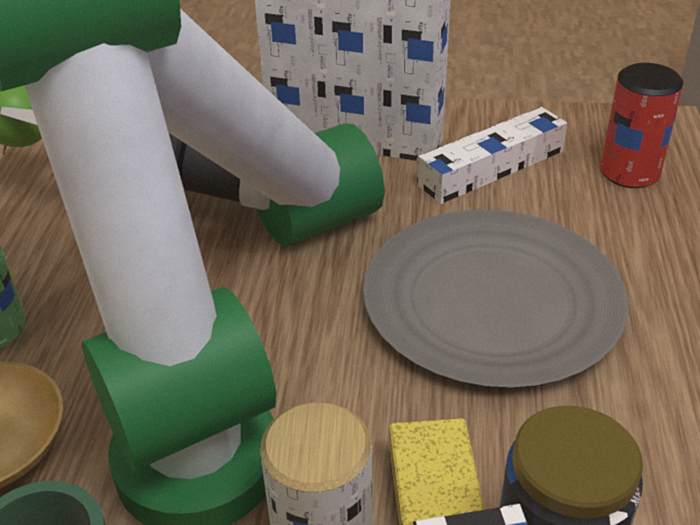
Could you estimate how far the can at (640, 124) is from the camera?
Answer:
~93.1 cm
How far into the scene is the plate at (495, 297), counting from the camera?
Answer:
~85.2 cm
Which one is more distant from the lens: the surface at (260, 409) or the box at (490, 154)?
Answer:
The box at (490, 154)
